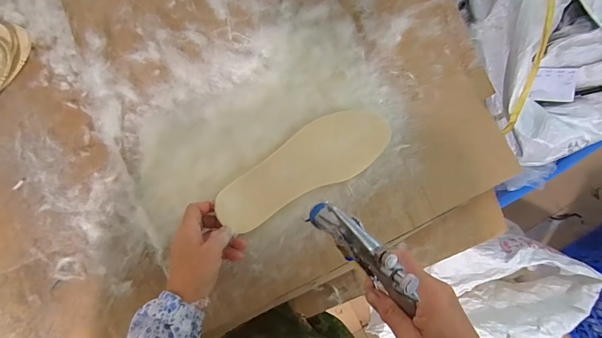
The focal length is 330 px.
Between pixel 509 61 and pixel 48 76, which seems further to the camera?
pixel 509 61

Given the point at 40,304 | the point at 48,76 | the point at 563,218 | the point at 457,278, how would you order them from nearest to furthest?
1. the point at 40,304
2. the point at 48,76
3. the point at 457,278
4. the point at 563,218

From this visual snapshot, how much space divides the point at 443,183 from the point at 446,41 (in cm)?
23.3

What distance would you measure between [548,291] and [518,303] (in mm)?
99

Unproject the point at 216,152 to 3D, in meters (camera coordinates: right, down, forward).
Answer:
(-0.114, -0.022, 0.444)

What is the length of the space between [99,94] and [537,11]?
0.695m

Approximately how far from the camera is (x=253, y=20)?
478mm

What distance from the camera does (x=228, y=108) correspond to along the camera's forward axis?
1.500 feet

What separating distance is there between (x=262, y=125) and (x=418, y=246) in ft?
0.951

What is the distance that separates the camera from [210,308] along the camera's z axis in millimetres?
418

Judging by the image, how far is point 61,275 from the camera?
428 millimetres

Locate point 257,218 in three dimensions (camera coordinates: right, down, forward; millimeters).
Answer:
(-57, 65, 436)

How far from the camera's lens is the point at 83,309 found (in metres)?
0.427

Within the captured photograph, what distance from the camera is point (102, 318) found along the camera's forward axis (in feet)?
1.398

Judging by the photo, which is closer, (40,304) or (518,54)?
(40,304)

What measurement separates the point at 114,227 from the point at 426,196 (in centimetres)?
44.4

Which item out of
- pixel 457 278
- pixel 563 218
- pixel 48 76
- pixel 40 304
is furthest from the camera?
pixel 563 218

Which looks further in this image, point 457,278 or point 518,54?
point 457,278

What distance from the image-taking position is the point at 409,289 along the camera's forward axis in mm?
241

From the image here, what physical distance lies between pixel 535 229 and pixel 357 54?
4.104 ft

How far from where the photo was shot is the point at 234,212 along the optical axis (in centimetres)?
42.2

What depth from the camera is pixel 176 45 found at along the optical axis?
452mm

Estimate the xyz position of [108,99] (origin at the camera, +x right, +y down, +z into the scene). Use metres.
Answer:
(-0.244, -0.088, 0.418)
